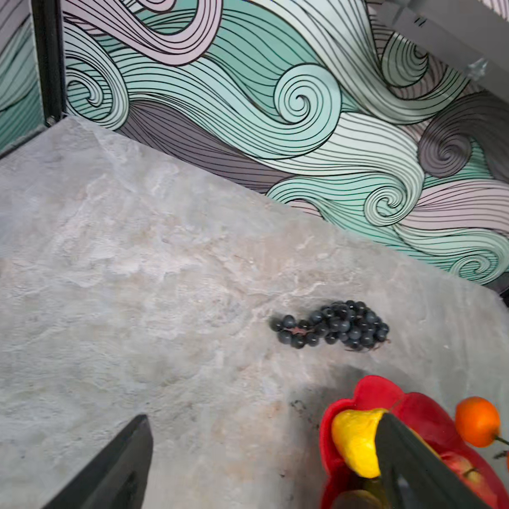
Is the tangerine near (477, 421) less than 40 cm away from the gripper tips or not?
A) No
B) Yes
B

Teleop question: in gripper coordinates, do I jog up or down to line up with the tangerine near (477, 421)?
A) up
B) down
B

